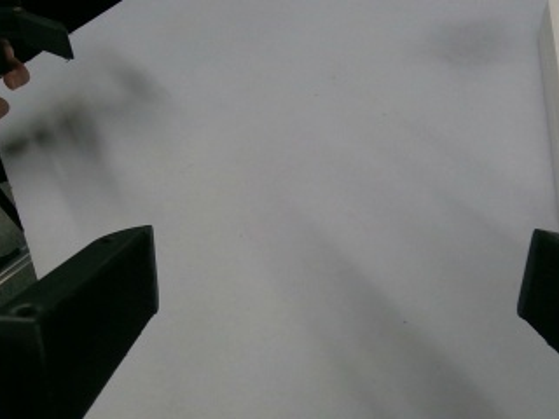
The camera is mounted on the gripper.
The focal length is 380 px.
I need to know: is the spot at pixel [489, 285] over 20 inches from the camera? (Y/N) N
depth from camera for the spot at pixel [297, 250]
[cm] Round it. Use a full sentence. The estimated depth of the spot at pixel [297, 250] from the camera is 22 centimeters.
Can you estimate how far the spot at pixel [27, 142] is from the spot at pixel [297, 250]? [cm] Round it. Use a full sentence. Taking depth into account, the spot at pixel [297, 250] and the spot at pixel [27, 142] are 32 centimeters apart.
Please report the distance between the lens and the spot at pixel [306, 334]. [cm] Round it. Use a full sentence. The distance from the camera to the spot at pixel [306, 334] is 20 centimeters.
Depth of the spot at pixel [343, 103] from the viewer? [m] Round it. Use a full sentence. Measured from the camera, the spot at pixel [343, 103] is 0.27 meters away.
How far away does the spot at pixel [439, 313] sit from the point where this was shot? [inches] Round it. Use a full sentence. The range from the camera to the spot at pixel [439, 313] is 7 inches.
